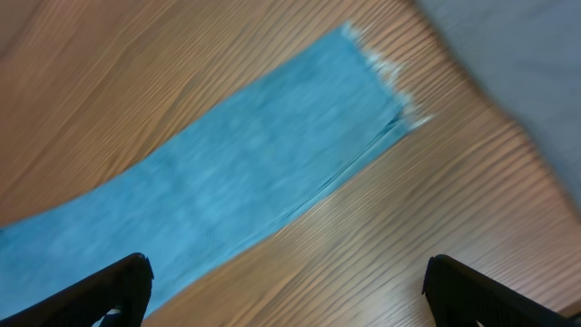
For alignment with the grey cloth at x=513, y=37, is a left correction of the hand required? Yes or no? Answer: No.
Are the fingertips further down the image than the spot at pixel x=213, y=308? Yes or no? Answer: No.
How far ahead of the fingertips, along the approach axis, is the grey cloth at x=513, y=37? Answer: 9.5in.
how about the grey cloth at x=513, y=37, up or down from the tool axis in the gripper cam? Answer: Up.
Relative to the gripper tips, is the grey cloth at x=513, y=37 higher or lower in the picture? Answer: Higher.
